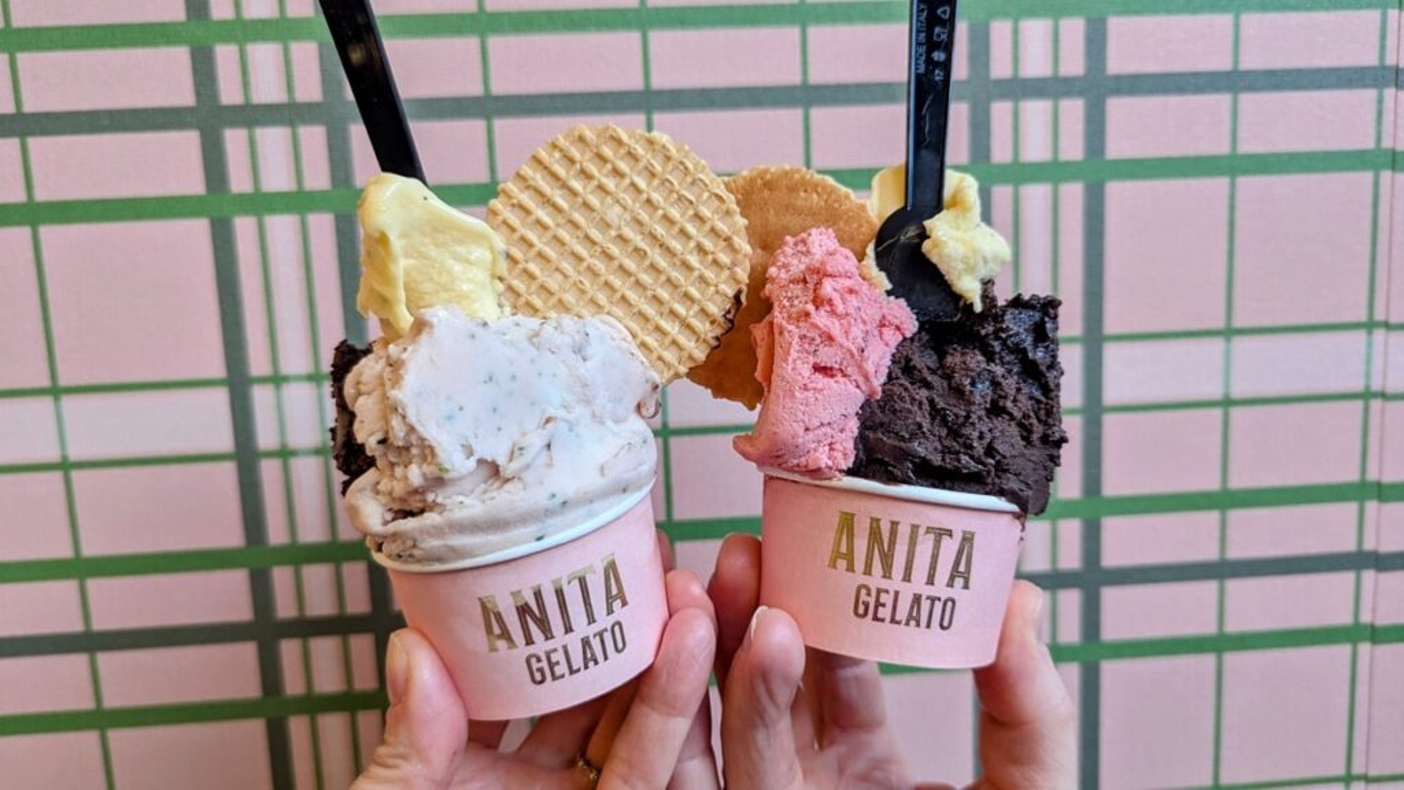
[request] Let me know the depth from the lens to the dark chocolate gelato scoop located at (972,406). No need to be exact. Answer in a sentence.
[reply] The camera is separated from the dark chocolate gelato scoop located at (972,406) by 311 millimeters.
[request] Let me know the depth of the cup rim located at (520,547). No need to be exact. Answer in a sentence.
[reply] The camera is separated from the cup rim located at (520,547) by 288 millimeters.
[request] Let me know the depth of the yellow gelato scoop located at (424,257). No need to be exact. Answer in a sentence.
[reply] The camera is separated from the yellow gelato scoop located at (424,257) by 307 millimeters.
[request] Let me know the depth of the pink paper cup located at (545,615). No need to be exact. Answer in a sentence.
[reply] The camera is separated from the pink paper cup located at (545,615) by 298 millimeters.
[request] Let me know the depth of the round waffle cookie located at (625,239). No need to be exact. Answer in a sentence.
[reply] The camera is separated from the round waffle cookie located at (625,239) by 327 millimeters.
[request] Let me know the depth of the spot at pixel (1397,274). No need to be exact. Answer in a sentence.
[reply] The camera is separated from the spot at pixel (1397,274) by 449 millimeters.
